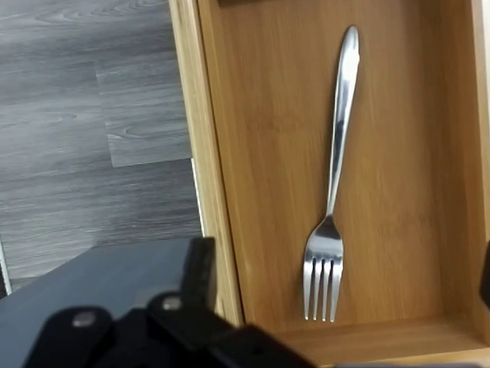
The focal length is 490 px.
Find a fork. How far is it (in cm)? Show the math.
Position in the image: (323, 253)
Edges: (321, 291), (341, 45)
Span in pixels = √((341 - 321)² + (291 - 45)²) = 247 px
Real span ≈ 17.0 cm
Depth = focal length · real span / span in pixels = 490 · 17.0 / 247 = 33.7 cm
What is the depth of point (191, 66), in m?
0.271
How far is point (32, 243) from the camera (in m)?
1.154
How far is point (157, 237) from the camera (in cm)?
113.3
